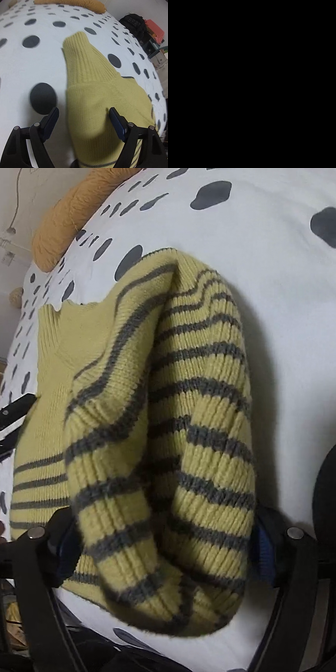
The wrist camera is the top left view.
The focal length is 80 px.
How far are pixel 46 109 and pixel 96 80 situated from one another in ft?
0.347

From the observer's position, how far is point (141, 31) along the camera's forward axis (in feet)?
2.818

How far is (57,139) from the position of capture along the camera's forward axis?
113mm

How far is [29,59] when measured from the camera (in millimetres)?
152

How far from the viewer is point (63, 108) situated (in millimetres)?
142

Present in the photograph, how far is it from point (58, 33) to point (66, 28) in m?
0.056

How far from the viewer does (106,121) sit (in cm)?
10.6

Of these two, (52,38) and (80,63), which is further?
(52,38)

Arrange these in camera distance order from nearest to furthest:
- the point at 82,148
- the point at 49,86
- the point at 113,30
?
the point at 82,148
the point at 49,86
the point at 113,30

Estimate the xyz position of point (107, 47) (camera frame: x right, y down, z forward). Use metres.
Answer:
(0.089, -0.140, 0.277)

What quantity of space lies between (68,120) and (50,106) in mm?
42

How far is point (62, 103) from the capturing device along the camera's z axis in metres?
0.145

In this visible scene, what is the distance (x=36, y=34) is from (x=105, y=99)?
27.4 cm

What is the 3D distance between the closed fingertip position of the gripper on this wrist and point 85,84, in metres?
0.039

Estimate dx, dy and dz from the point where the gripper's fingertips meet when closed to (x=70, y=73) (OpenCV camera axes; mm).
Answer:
(-29, -61, 34)

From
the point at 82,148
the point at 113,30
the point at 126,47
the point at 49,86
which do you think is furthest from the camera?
the point at 113,30

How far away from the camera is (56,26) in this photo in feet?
0.789

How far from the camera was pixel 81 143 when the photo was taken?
0.313ft

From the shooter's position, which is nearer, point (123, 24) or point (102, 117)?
point (102, 117)

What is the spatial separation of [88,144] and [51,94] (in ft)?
0.362

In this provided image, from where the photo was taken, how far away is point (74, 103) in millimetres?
126

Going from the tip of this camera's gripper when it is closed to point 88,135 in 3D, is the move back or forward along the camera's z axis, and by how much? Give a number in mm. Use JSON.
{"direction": "back", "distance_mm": 33}

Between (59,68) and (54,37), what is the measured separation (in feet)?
0.400

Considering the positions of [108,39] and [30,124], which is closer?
[30,124]

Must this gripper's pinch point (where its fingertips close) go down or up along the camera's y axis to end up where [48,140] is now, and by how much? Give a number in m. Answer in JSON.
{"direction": "down", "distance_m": 0.060}

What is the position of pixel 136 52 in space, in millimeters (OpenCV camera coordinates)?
(352, -215, 424)

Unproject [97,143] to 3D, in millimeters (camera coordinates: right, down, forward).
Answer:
(20, 86, 89)
